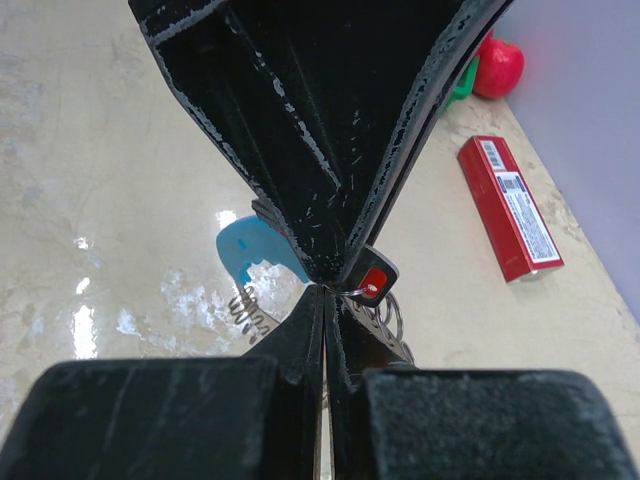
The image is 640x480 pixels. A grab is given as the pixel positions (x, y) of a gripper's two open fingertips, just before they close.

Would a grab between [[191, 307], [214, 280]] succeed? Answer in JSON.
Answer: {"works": false, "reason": "misses"}

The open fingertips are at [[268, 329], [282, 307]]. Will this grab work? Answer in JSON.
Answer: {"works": false, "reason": "misses"}

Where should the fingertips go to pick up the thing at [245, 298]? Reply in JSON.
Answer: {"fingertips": [[239, 313], [256, 288]]}

